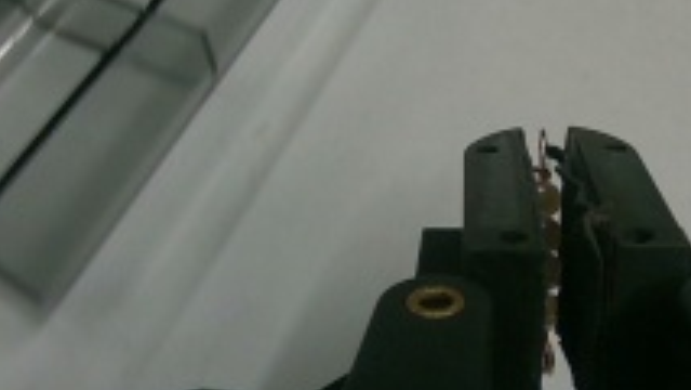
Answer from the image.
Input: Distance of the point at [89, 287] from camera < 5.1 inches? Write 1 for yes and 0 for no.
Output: 0
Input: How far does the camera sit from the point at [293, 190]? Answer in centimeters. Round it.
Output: approximately 17 centimeters
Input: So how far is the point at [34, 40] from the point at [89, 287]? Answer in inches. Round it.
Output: approximately 3 inches
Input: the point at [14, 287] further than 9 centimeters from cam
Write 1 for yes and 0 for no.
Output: 1
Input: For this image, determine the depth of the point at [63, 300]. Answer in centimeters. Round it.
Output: approximately 16 centimeters
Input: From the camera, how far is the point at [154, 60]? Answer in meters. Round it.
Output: approximately 0.19 meters
